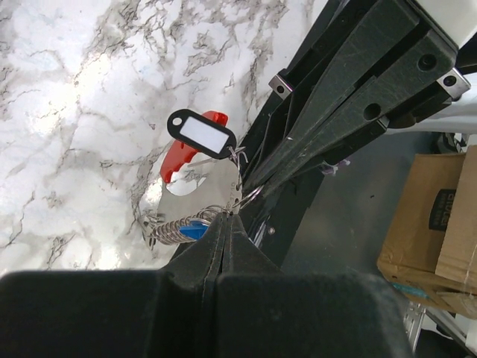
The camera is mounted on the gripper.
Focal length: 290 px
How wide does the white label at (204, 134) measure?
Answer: Around 1.3 centimetres, I'd say.
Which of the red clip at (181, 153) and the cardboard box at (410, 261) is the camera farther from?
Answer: The cardboard box is further away.
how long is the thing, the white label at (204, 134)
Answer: About 2.9 centimetres.
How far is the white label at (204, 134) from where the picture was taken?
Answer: It's 18.6 centimetres away.
